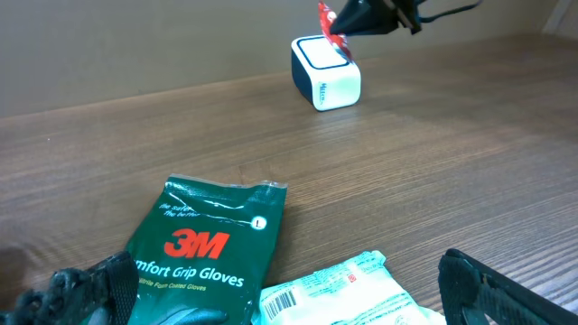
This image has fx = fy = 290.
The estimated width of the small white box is four inches.
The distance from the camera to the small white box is eighteen inches.
